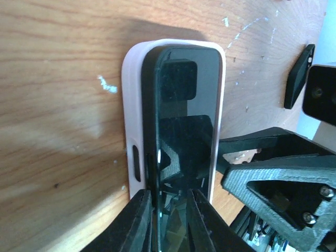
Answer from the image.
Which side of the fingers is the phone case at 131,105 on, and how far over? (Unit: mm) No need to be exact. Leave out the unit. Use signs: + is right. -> -16
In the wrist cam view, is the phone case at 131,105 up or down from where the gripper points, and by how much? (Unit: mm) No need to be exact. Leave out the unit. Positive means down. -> -44
